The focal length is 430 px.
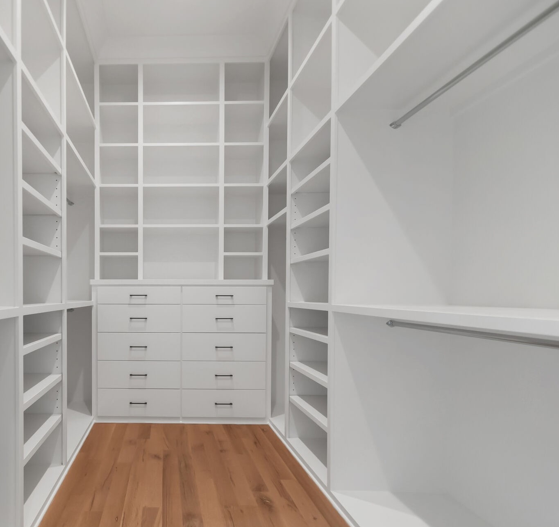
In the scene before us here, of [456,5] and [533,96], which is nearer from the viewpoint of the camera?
[456,5]

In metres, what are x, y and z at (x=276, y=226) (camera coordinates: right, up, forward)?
(-0.03, 0.27, 3.15)

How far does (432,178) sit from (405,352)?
2.22 feet

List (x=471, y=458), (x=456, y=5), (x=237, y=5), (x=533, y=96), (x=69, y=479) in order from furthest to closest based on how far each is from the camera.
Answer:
(x=237, y=5) → (x=69, y=479) → (x=471, y=458) → (x=533, y=96) → (x=456, y=5)

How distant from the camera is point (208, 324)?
2728mm

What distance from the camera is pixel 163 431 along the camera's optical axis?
2.52m

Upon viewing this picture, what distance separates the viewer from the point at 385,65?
1286 millimetres

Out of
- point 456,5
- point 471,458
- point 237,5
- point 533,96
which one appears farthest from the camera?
point 237,5

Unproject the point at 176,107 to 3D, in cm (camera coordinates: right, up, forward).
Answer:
(-73, 110, 303)

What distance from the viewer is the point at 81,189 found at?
3.09m

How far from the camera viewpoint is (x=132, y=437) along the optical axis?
240 cm

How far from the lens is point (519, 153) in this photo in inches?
52.0

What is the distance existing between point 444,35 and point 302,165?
1.26 m

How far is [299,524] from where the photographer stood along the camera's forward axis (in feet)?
4.86

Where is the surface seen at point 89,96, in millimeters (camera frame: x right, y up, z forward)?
(-1425, 1247, 3195)

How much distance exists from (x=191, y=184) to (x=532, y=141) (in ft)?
6.89

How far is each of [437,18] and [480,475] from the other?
140cm

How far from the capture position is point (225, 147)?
123 inches

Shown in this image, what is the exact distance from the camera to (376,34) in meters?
1.69

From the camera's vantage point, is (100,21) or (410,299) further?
(100,21)

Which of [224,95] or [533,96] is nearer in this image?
[533,96]

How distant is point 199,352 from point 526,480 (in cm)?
190

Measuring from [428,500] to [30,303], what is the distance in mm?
1846
